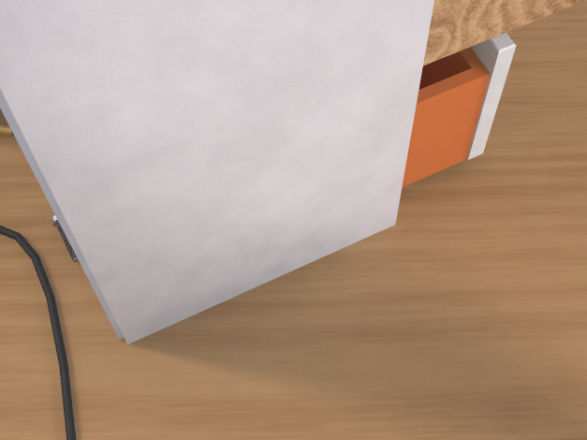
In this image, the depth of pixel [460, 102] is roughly 0.526 m.
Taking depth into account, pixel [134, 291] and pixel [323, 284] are 0.128 m apart.
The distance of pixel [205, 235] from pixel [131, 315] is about 0.077 m.
